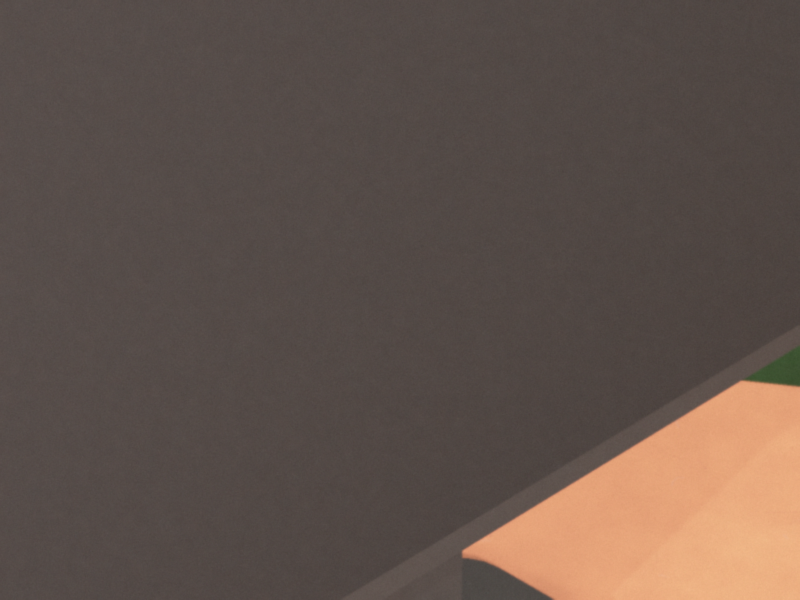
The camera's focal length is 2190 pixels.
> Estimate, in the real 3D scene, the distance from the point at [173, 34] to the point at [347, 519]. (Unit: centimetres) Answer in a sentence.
I get 19.8 cm.
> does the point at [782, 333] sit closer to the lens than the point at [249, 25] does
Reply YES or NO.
NO
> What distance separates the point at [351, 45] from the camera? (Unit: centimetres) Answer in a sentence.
It's 63.2 cm away.
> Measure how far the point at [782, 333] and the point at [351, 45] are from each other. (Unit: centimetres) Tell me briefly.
About 30.6 cm.
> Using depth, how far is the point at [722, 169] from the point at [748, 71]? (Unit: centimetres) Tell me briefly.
3.7 cm
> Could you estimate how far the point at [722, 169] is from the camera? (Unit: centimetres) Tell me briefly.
About 79.8 cm from the camera.
